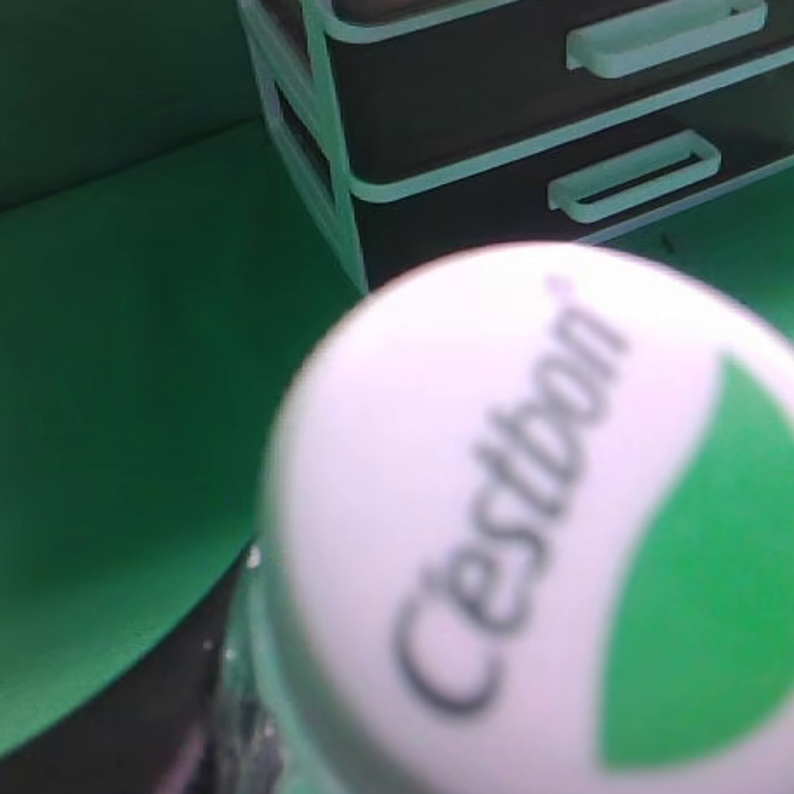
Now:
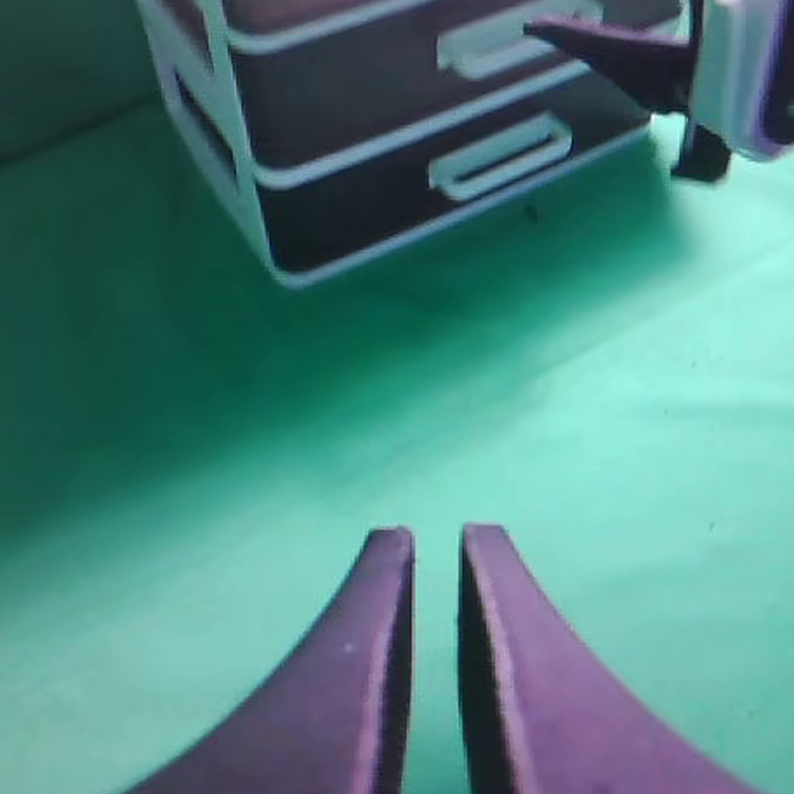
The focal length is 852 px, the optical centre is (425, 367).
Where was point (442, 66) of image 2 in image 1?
[572, 65]
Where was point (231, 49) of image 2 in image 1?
[329, 41]
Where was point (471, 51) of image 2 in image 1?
[608, 48]
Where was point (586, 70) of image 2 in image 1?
[742, 79]
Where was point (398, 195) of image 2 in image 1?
[514, 218]
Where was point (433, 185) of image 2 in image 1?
[554, 206]
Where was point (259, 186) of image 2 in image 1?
[355, 200]
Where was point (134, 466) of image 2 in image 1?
[200, 514]
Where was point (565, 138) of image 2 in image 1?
[712, 159]
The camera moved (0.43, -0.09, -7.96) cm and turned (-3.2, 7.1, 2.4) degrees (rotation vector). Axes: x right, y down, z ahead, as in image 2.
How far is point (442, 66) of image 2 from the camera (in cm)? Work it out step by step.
In image 1: (572, 65)
Lens distortion: small
With the camera's turn undone = (572, 65) rotated by (3.2, -7.1, -2.4) degrees = (453, 11)
Shift in y = 11 - 66 = -55 px
Pixels from centre = 11 - 367 = -356 px
Depth = (focal length · move down - pixels from centre · move ahead) / shift = (852 · (-0.09) - (-356) · (-7.96)) / (-55) = (-76.68 - 2833.76) / (-55) = -2910.44 / (-55) = 52.9 cm
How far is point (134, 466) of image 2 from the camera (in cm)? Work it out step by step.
In image 1: (200, 514)
Lens distortion: small
With the camera's turn undone = (200, 514) rotated by (3.2, -7.1, -2.4) degrees = (91, 482)
Shift in x = 91 - 134 = -43 px
Pixels from centre = 91 - 425 = -334 px
Depth = (focal length · move right - pixels from centre · move ahead) / shift = (852 · 0.43 - (-334) · (-7.96)) / (-43) = (366.36 - 2658.64) / (-43) = -2292.28 / (-43) = 53.3 cm
